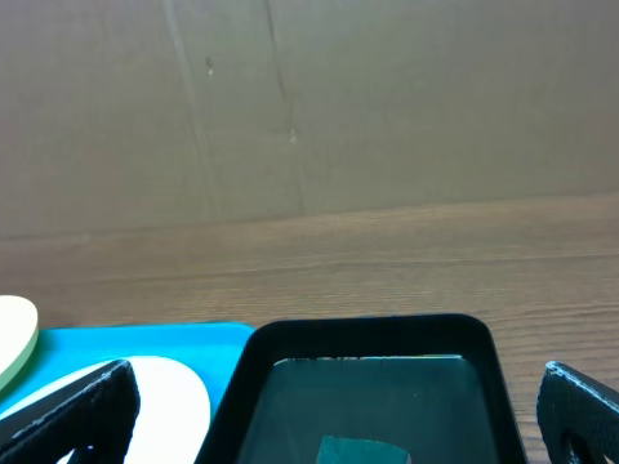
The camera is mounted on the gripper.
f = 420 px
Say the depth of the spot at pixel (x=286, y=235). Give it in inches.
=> 23.8
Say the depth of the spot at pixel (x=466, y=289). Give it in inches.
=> 16.3
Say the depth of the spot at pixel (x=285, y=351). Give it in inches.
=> 14.2
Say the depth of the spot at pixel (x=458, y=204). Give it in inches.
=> 23.6
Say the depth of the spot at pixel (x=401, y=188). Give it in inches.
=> 24.2
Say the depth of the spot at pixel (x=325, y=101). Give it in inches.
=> 23.0
